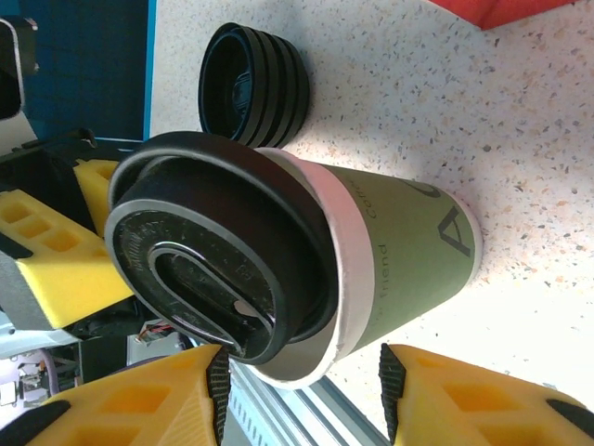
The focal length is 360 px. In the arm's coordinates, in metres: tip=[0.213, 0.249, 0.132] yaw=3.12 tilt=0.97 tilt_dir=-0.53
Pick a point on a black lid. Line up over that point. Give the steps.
Black lid: pixel (213, 229)
Spot straight below the gripper: (354, 344)
Error right in the image ≈ -0.015 m
Error up in the image ≈ 0.034 m
Image right, in the arm's axes = (cos(yaw), sin(yaw)) = (cos(3.12), sin(3.12)) = (-1.000, 0.022)
Image up, in the arm's axes = (-sin(yaw), cos(yaw)) = (-0.022, -1.000)
Move = error right × image right + error up × image up = -0.015 × (-1.000, 0.022) + 0.034 × (-0.022, -1.000) = (0.014, -0.034) m
Goal = tip + move = (0.213, 0.249) + (0.014, -0.034) = (0.227, 0.215) m
Length of the move = √(0.014² + (-0.034)²) = 0.037 m
Already lined up (within 0.02 m)? 0.037 ≥ 0.02, so no
